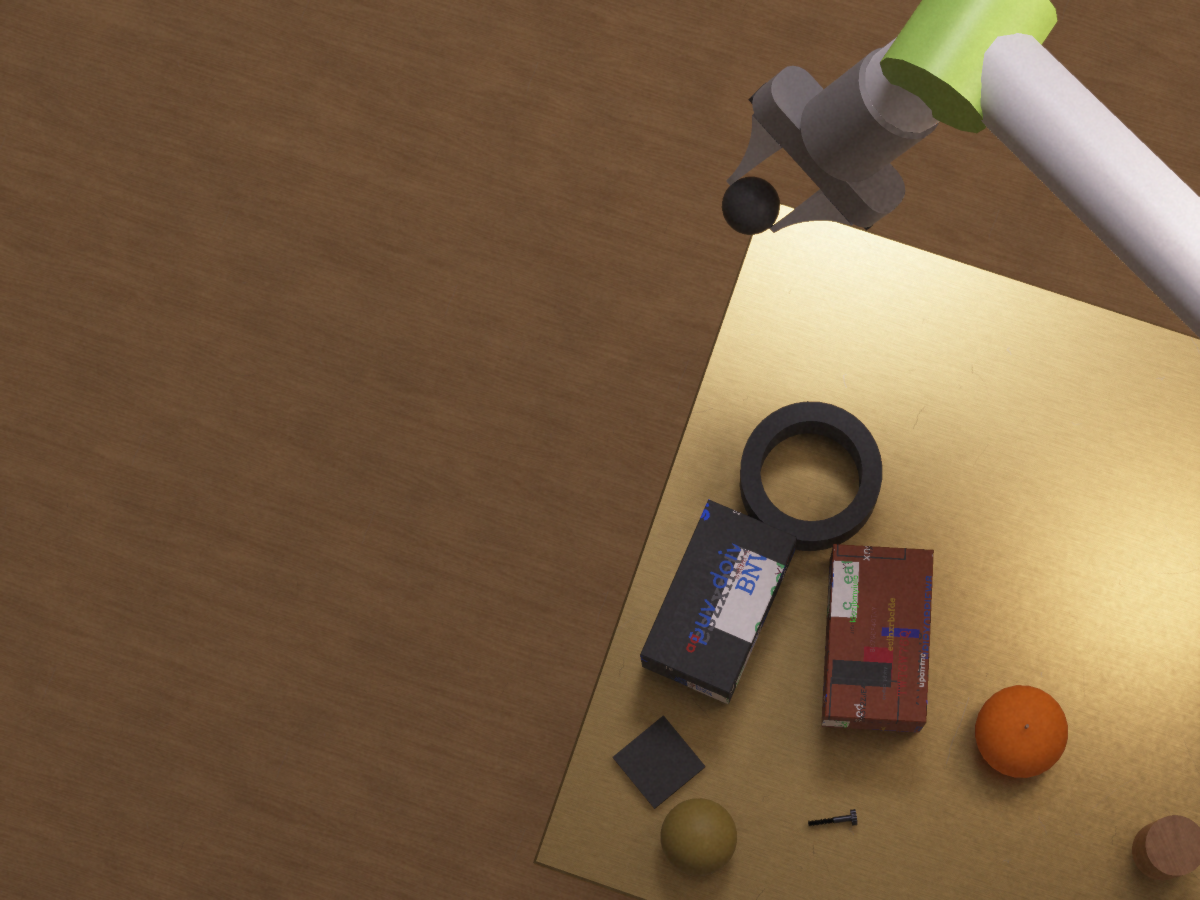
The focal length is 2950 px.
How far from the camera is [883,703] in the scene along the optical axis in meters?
2.14

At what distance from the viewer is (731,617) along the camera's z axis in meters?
2.15

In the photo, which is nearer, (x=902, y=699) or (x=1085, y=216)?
(x=1085, y=216)

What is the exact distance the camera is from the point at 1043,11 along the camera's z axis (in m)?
1.78

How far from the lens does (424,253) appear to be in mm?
3247

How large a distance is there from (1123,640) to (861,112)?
1.831ft

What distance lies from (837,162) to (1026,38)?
0.17 m

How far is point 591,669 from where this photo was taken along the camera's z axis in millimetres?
3153

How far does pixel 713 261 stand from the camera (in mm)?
3234

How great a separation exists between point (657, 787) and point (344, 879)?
996 mm

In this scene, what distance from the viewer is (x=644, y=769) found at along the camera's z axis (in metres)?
2.20

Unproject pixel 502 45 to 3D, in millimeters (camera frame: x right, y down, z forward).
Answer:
(-109, -451, 3290)

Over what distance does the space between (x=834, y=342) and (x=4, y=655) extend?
4.155 ft

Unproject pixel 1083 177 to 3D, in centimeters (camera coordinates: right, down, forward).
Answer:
(28.4, -16.0, 173.0)

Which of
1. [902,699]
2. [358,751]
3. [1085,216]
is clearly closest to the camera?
[1085,216]

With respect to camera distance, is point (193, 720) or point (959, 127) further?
point (193, 720)

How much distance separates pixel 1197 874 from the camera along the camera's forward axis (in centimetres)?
217.8

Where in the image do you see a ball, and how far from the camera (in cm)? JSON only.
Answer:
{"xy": [751, 205], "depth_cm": 198.8}
